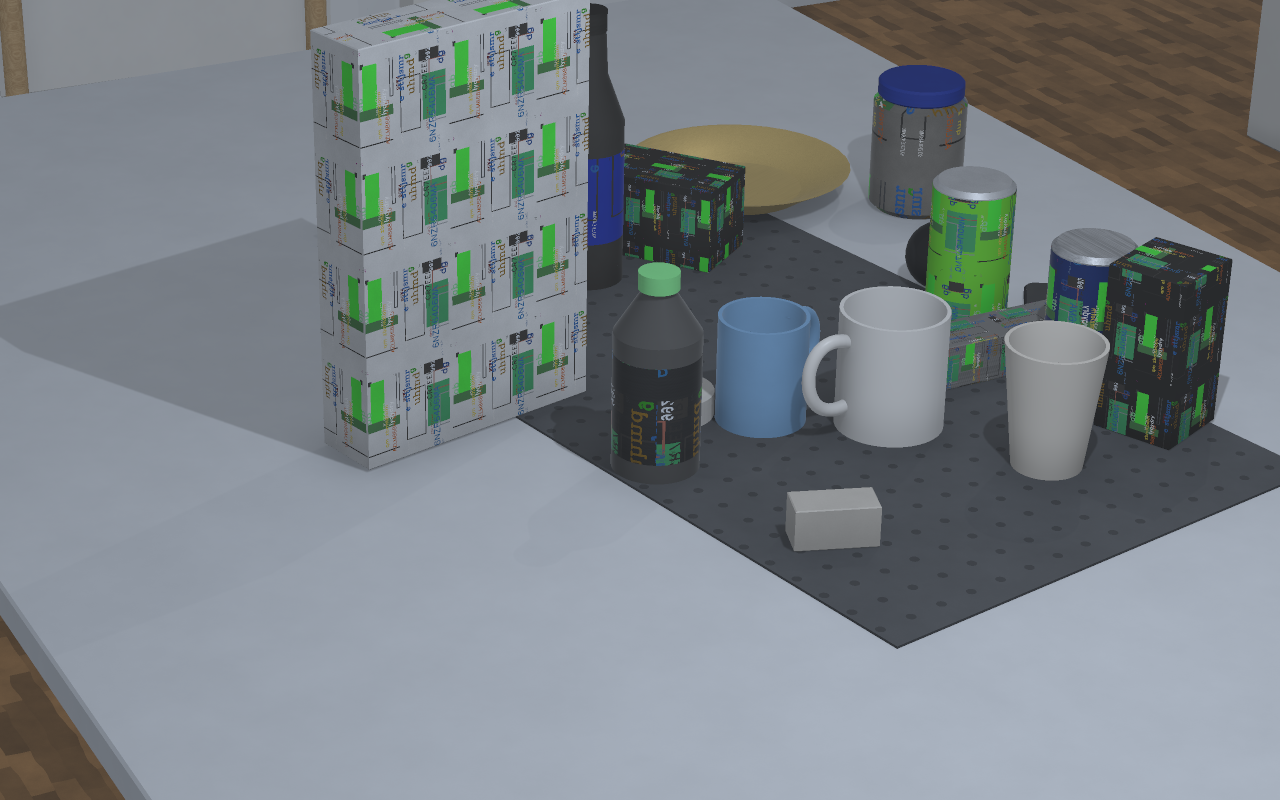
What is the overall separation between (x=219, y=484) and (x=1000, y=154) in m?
0.93

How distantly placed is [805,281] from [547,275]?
1.102 ft

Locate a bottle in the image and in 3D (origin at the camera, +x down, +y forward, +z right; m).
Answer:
[656, 382], at (-0.012, 1.988, 0.012)

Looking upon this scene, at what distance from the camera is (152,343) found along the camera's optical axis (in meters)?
2.23

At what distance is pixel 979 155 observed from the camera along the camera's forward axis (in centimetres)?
262.7

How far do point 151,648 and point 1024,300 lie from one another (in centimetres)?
83.7

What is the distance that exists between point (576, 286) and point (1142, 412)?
1.405 ft

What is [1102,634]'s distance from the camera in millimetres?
1850

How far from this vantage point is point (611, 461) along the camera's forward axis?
2045 mm

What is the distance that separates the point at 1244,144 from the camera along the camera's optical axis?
4718 mm

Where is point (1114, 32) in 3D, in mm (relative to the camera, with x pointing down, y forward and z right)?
(-677, 5230, 875)

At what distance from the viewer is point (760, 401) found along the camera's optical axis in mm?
2080

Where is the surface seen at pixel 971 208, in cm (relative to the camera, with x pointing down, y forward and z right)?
(-14.9, 221.0, 25.8)

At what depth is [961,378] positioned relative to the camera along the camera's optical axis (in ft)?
7.13

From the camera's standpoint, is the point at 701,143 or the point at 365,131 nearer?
the point at 365,131

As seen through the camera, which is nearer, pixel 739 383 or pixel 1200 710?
pixel 1200 710

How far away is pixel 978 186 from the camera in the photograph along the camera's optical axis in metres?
2.22

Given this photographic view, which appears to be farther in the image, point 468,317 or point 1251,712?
point 468,317
